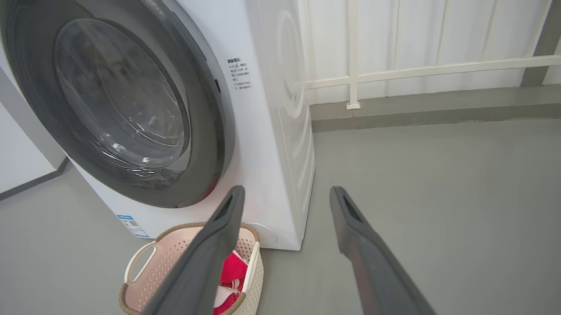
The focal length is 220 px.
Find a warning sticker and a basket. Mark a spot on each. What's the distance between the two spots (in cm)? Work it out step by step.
Warning sticker: at (236, 64), depth ≈ 31.7 cm
Basket: at (170, 244), depth ≈ 54.7 cm
Gap across the image ≈ 42.2 cm
Depth gap = 54.7 - 31.7 = 23.0 cm
Distance = √(gap across the image² + depth gap²) = √(42.2² + 23.0²) = 48.1 cm
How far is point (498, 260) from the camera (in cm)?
43.5
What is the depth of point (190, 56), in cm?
29.6
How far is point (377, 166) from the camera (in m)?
0.810
